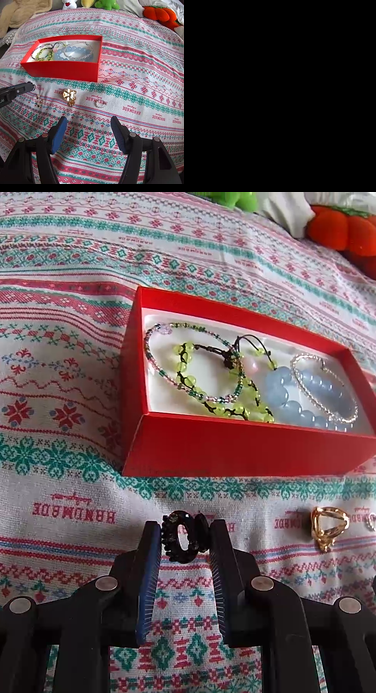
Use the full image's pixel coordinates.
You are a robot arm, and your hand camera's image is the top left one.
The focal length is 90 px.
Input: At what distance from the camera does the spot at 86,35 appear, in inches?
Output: 7 inches
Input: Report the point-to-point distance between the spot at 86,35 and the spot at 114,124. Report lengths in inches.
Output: 8 inches
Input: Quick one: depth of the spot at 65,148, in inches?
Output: 5 inches
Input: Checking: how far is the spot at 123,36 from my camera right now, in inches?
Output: 10 inches
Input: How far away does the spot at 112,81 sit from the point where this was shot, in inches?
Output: 7 inches
